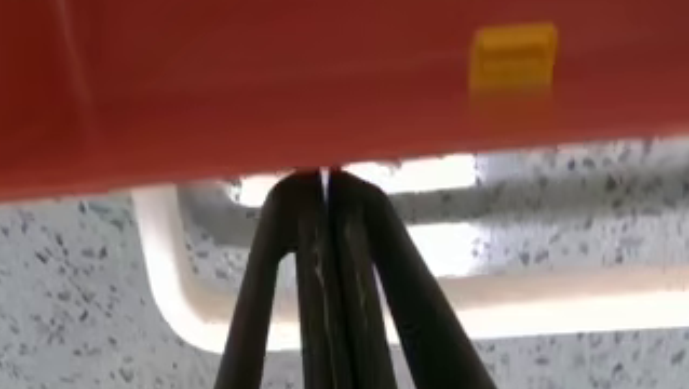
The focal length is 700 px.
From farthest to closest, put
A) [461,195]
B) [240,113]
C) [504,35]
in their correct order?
[461,195] > [504,35] > [240,113]

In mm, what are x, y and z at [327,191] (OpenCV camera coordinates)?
(-3, 0, 112)

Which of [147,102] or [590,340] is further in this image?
[590,340]

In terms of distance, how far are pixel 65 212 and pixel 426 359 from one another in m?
0.127

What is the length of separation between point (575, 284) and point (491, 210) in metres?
0.030

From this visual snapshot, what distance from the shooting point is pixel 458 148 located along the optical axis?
0.355 ft

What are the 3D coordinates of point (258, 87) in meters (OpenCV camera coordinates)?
(-0.019, -0.023, 0.154)

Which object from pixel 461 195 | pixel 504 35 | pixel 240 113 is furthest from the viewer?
pixel 461 195

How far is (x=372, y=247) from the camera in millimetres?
103

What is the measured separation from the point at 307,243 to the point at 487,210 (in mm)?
94

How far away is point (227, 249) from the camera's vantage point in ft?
0.601

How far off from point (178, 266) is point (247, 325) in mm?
92

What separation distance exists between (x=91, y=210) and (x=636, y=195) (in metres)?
0.141

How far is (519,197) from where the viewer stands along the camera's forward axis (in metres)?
0.185

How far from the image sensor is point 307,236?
0.103m

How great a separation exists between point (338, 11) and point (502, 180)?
0.062 metres

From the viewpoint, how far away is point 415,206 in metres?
0.185

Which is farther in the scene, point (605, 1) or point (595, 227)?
point (595, 227)

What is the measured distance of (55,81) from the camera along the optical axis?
146mm

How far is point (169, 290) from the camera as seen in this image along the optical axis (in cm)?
17.9

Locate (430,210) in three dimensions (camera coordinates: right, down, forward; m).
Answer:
(0.022, 0.004, 0.185)

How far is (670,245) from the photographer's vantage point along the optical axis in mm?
192
